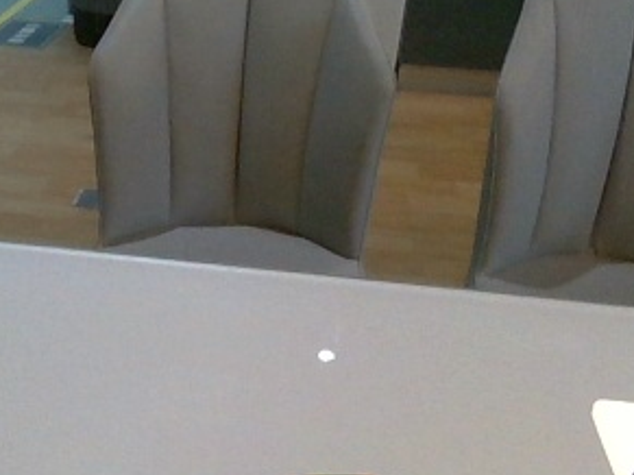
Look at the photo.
Q: How far does pixel (197, 249) lie from the point of view of this shot?
A: Around 1.45 meters.
Q: which is nearer, pixel (617, 460) or pixel (314, 75)
A: Pixel (617, 460).
Q: Depth estimate for pixel (317, 369), please.
A: Around 0.71 meters.
Q: What depth would a depth sensor at the camera report for pixel (273, 129)?
A: Around 1.46 meters.
Q: How far does the camera sit from pixel (25, 330)?
A: Around 0.71 meters.
Q: distance camera pixel (380, 454)
A: Around 0.62 meters.
